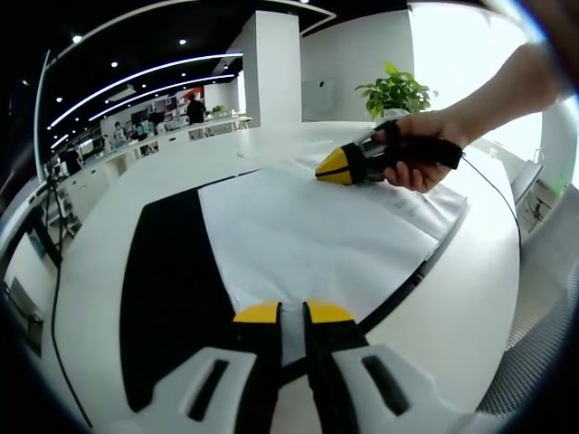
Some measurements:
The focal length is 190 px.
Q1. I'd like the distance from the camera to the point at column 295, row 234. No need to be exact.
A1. I'd estimate 18 centimetres.

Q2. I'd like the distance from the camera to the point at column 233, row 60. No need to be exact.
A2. I'd estimate 443 centimetres.

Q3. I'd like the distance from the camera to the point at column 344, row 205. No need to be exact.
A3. I'd estimate 22 centimetres.

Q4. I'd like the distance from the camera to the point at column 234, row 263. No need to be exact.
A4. I'd estimate 16 centimetres.

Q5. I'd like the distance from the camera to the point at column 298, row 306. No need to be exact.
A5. I'd estimate 12 centimetres.

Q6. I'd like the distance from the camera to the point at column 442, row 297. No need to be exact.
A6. I'd estimate 11 centimetres.

